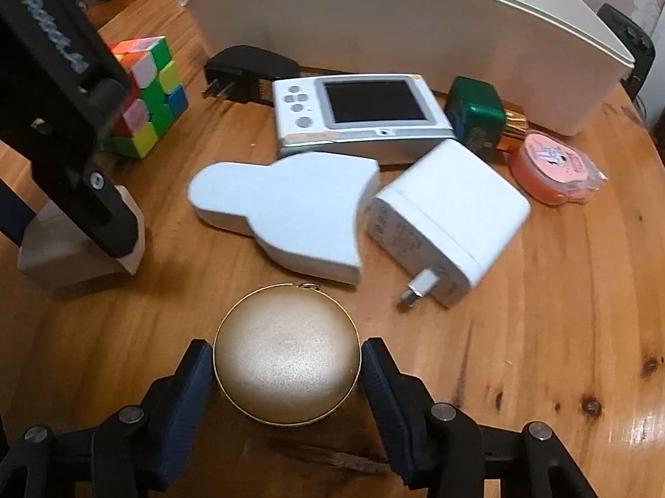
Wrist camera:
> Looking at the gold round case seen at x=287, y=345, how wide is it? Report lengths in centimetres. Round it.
5
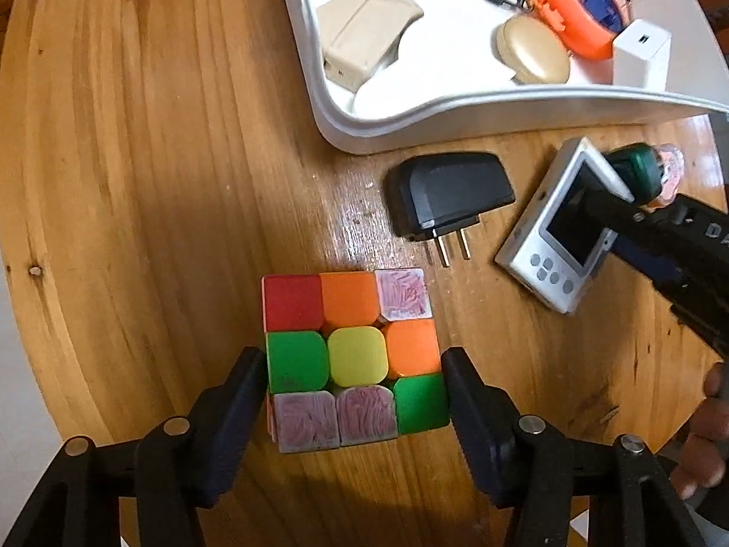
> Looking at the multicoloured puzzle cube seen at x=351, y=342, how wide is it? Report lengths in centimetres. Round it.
5
